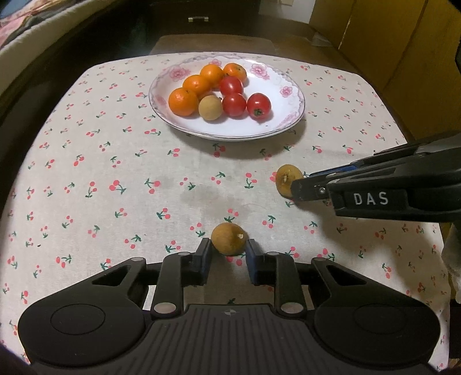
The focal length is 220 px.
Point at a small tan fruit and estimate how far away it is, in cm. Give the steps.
Position in the image: (229, 238)
Opposite edges: (223, 254), (233, 223)
Size in pixels = √((233 − 223)² + (254 − 223)²) = 33 px
Real size ≈ 2.4 cm
Distance = focal length × real size / size in pixels = 220 × 2.4 / 33 = 16.0 cm
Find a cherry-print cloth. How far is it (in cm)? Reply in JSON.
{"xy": [111, 185], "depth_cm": 19.2}
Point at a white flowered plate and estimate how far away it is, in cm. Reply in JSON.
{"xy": [266, 80], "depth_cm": 27.8}
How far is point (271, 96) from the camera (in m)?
0.270
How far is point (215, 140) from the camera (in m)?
0.231
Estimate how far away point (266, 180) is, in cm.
21.3
